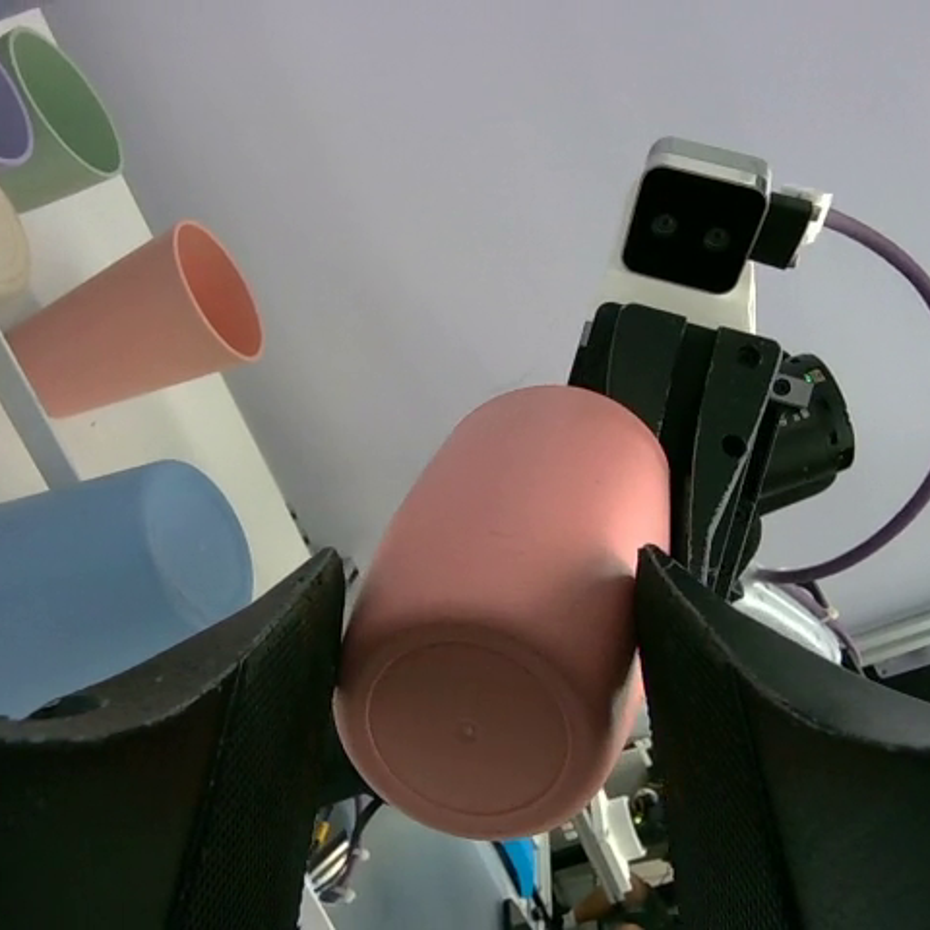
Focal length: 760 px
Suppose the camera were aimed squarely at the pink cup @ (489, 696). Which way, right or left, should it pan to center the blue cup @ (2, 609)? left
When the blue cup @ (2, 609) is pulled away from the pink cup @ (489, 696), which side of the blue cup @ (2, 609) goes last, right or left? right
